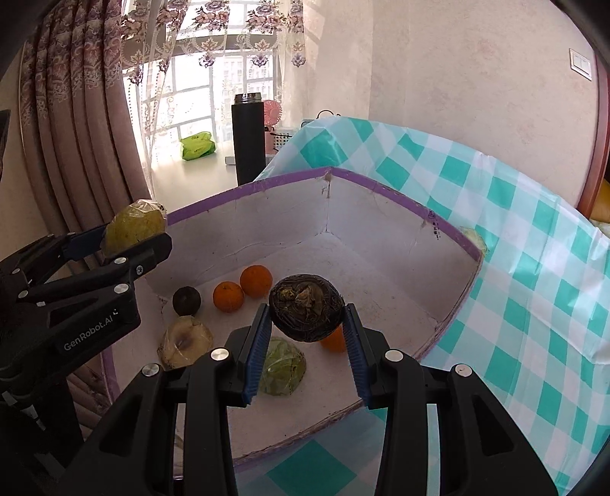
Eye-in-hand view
Operator: Estimate the real-world distance between the dark brown round fruit at (305, 313) and the point at (274, 384).
1) 18.1 cm
2) 12.2 cm
Robot: 2)
Operator: Straight-line distance, the point at (216, 228) to the point at (291, 248)?
1) 22.8 cm
2) 12.5 cm
3) 41.6 cm
Robot: 2)
Operator: Say which is nearer to the lens: the box at (381, 187) or the wrapped green fruit at (284, 366).
1) the wrapped green fruit
2) the box
Robot: 1)
Operator: How far away from the viewer does the point at (441, 219) sit?
1) 22.2 cm
2) 47.5 cm
Robot: 1)
Operator: Does the wrapped pale halved fruit at (185, 342) appear deeper in the image than the dark brown round fruit at (305, 313)?
1) No
2) Yes
Robot: 2)
